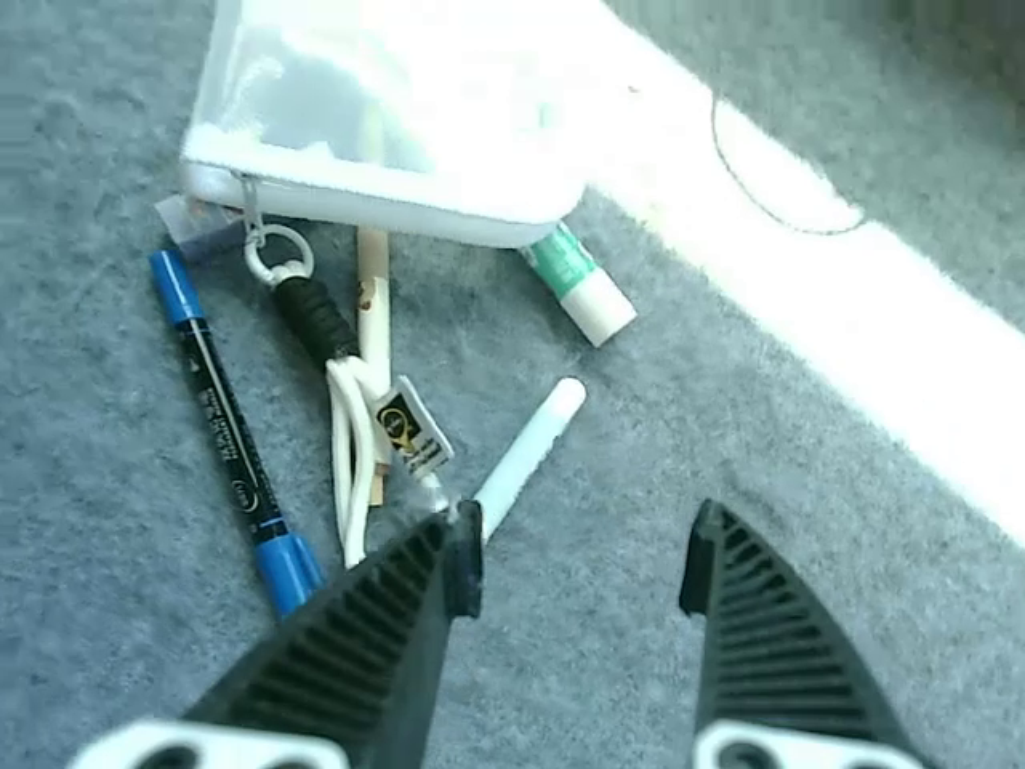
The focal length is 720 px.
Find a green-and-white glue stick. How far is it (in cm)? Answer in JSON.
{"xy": [593, 300], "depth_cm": 25.4}
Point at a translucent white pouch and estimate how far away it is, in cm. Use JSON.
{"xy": [404, 116], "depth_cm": 23.4}
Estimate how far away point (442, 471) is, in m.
0.248
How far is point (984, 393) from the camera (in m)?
0.308
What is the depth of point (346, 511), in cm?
23.4
